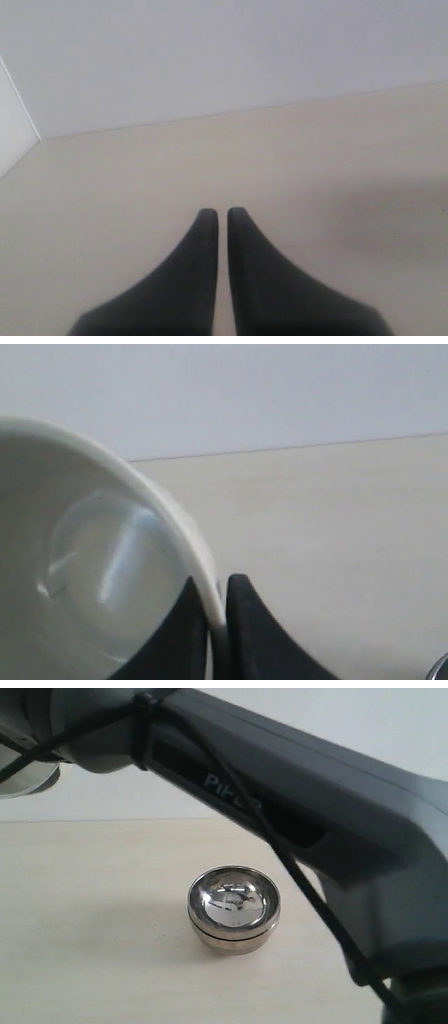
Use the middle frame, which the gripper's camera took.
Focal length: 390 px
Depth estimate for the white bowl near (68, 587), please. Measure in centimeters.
I'd estimate 17.0 cm.
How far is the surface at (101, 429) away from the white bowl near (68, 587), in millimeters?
It comes to 465 mm.
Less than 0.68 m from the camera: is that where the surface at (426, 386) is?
Yes.
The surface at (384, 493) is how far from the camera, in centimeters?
Roughly 50.0 cm.
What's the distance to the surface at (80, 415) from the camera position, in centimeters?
57.0 cm, roughly.
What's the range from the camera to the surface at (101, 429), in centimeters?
It's 59.2 cm away.
